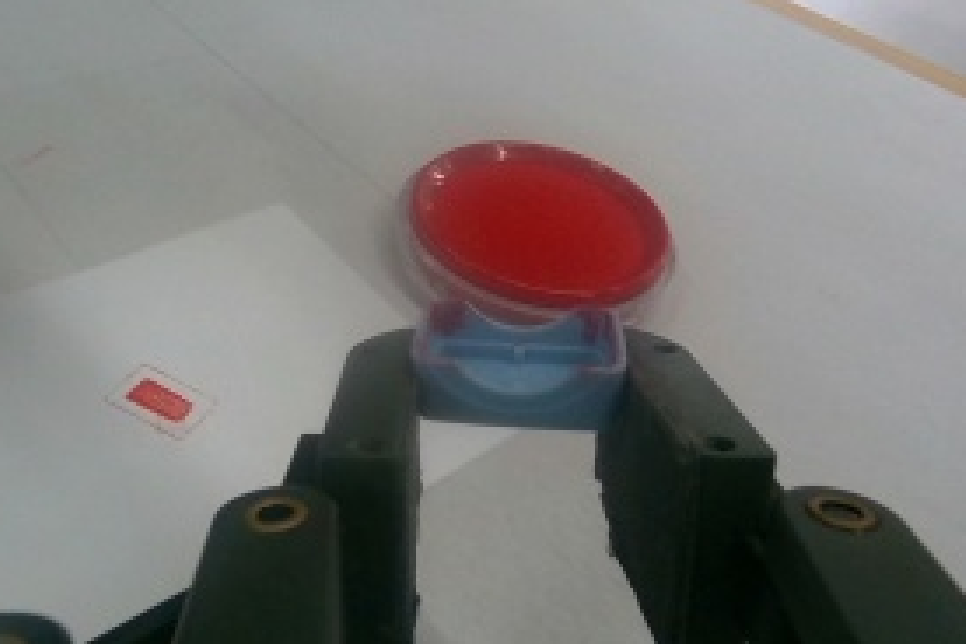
Question: Measure the width of the blue cap from the image. Tell me briefly.
Answer: Looks like 1.1 cm.

Question: Estimate the distance between the camera and the blue cap. Answer in a sentence.
Answer: Its depth is about 8.1 cm.

Question: how long the blue cap in real life
Tell me briefly.
Answer: Around 2.3 cm long.

